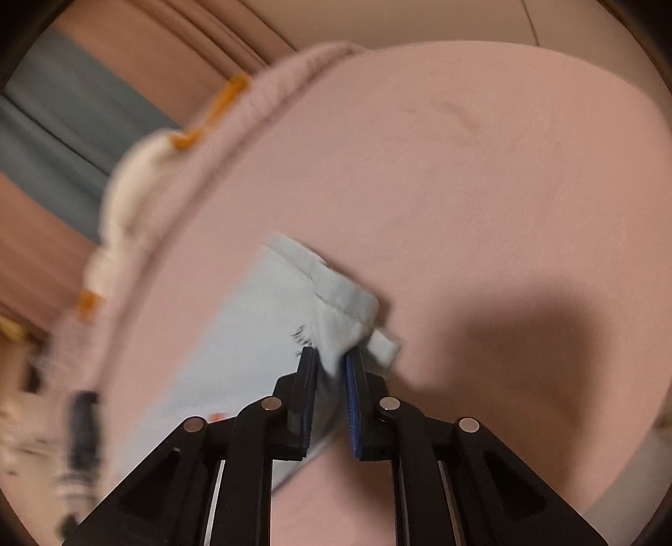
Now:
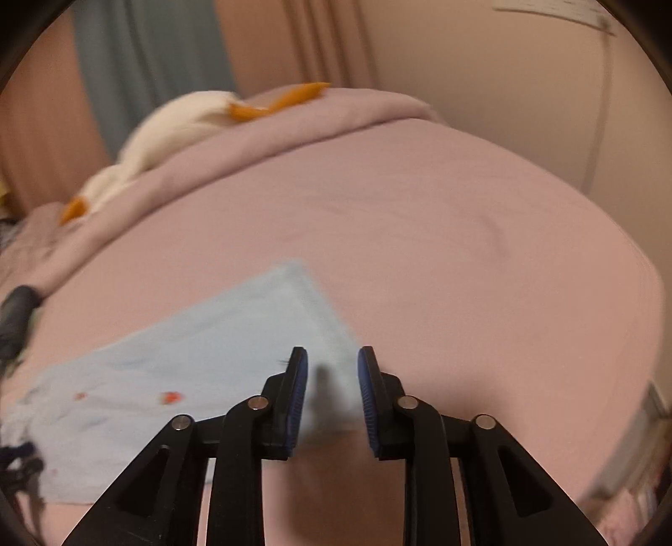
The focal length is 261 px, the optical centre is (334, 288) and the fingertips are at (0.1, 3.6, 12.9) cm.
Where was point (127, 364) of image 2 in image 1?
[173, 406]
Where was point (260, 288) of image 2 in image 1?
[256, 277]
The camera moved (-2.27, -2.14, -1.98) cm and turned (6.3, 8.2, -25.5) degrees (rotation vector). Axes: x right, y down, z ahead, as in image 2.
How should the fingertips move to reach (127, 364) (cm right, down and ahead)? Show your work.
Match in image 1: (173, 406)
Lens distortion: large, but it has little effect on this depth
Without the rotation = (173, 406) rotated by (-6.3, -8.2, 25.5) degrees = (58, 353)
Parallax in x = 58 − 127 = -69 px
Pixels from centre = 58 − 334 = -276 px
Depth = (focal length × move right − pixels from centre × move ahead) ÷ parallax = (261 × (-2.27) − (-276) × (-1.98)) ÷ (-69) = (-592.47 − 546.48) ÷ (-69) = -1138.95 ÷ (-69) = 16.5 cm
Right of the camera ≈ -17.8 cm
Down from the camera ≈ 6.6 cm
From the fingertips = (right, down, depth) − fingertips = (-17.8, 6.6, 16.5) − (0.1, 3.6, 12.9) = (-17.9, 3.0, 3.6) cm
Between the fingers? no
